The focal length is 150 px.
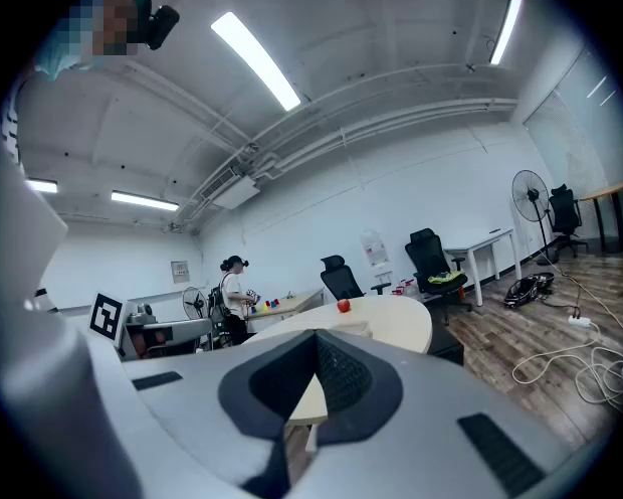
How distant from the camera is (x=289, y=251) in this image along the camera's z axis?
2752 millimetres

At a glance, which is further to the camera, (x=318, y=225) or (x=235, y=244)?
(x=235, y=244)

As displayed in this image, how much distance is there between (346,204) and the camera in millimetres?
2436

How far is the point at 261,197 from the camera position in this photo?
3.069m

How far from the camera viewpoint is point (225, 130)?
6.385 ft

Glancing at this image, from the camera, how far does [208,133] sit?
1.702 m

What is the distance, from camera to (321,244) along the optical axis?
2.546 meters

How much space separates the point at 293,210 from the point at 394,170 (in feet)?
6.181

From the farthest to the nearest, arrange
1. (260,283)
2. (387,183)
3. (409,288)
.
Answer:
(260,283) > (387,183) > (409,288)

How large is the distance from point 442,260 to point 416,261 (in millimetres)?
381

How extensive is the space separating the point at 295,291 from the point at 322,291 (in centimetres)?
54.7

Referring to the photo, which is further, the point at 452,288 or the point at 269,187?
the point at 269,187

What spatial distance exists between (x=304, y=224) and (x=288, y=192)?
2.480 feet

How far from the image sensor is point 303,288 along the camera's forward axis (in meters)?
2.610

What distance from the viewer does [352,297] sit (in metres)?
1.644

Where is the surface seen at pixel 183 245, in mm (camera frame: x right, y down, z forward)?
(-3435, -116, 3401)

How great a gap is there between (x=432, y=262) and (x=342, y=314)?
175.2 cm

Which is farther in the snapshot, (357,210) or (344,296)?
(357,210)

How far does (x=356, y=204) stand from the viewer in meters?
2.375

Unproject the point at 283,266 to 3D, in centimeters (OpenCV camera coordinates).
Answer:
(-51.2, 30.7, 277.7)

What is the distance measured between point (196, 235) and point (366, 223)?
4.463m

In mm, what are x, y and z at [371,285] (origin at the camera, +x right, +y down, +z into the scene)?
(922, 549, 2217)

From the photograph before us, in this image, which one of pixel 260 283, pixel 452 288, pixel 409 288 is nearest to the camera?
pixel 452 288
